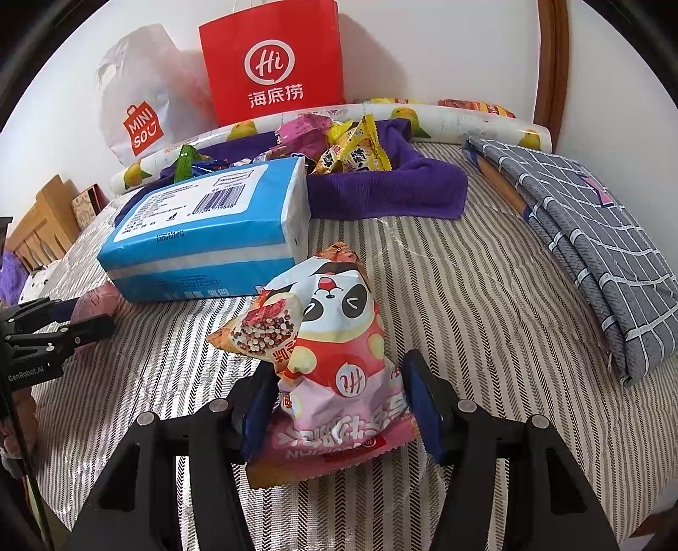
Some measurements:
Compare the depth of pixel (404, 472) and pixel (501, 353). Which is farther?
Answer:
pixel (501, 353)
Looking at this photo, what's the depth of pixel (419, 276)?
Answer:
6 inches
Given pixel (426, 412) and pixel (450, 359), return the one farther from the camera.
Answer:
pixel (450, 359)
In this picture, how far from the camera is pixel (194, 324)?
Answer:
6 inches
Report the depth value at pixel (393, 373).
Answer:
4 inches
